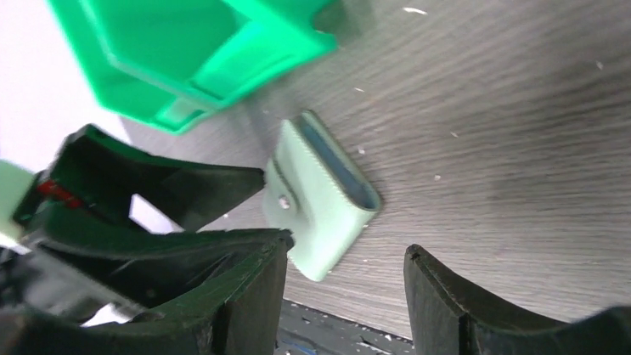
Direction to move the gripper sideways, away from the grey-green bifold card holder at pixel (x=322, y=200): right.
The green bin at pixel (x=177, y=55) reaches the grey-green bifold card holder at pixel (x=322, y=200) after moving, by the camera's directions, 8.4cm to the right, 8.3cm down and 0.5cm forward.
